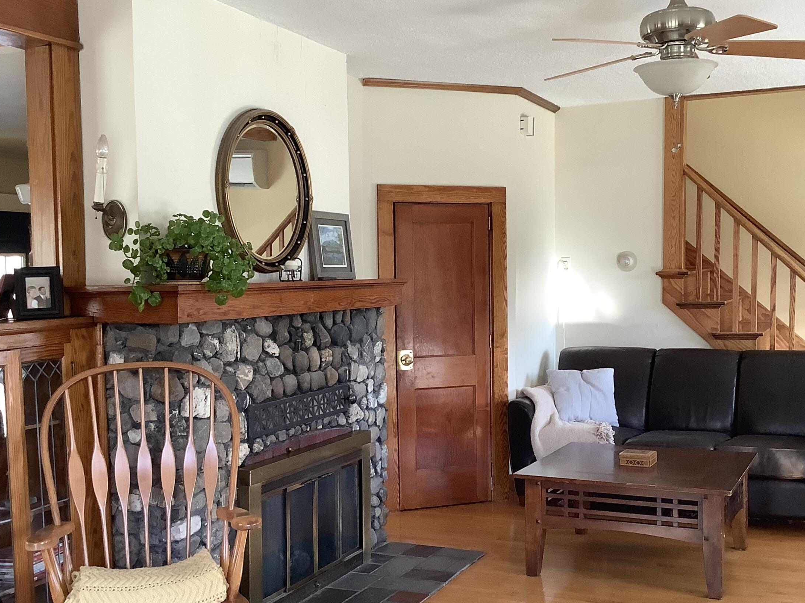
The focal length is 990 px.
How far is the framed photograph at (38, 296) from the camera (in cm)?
360.0
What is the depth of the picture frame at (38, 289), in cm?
360.0
